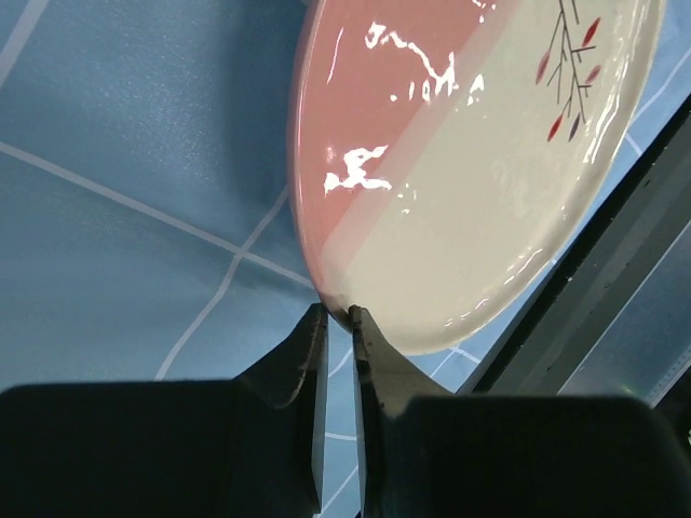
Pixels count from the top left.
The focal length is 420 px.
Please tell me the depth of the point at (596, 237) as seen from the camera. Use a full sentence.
Along the camera's viewing axis, the point at (596, 237) is 29.9 centimetres out.
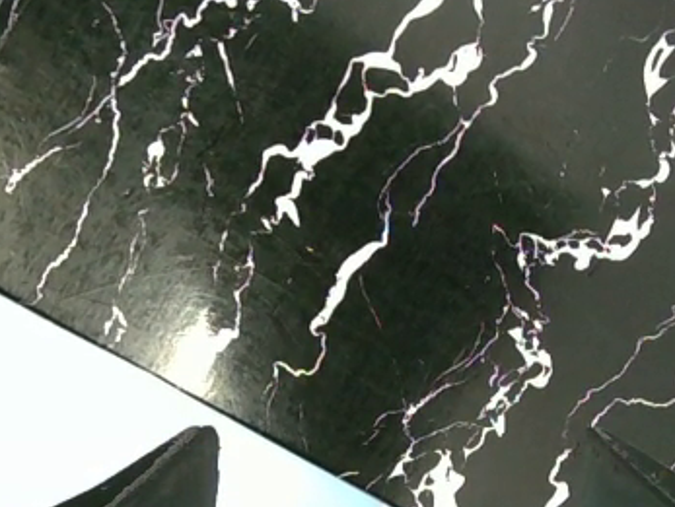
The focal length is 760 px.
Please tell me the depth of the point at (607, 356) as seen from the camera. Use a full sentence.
Along the camera's viewing axis, the point at (607, 356) is 34.4 centimetres out.
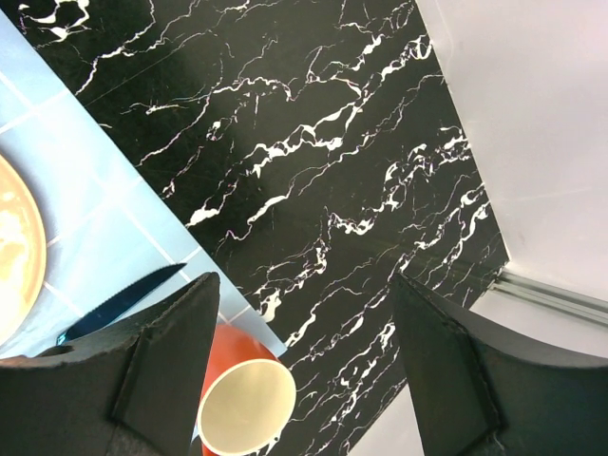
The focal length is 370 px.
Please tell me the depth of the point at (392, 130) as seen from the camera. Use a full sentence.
Along the camera's viewing axis, the point at (392, 130) is 44.5 centimetres out.
